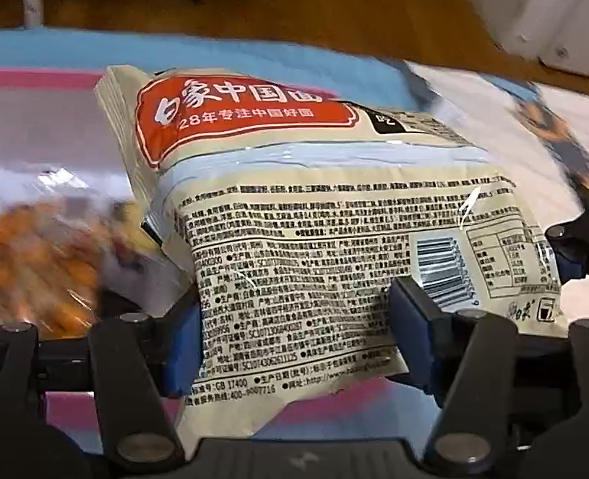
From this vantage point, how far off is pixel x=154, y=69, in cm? 48.2 centimetres
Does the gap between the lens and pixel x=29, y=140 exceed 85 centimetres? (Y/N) N
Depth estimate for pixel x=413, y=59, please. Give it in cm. 132.4 centimetres
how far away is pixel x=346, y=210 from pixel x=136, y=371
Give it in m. 0.091 metres
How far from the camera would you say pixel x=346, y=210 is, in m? 0.160 metres
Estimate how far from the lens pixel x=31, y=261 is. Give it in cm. 31.1 centimetres
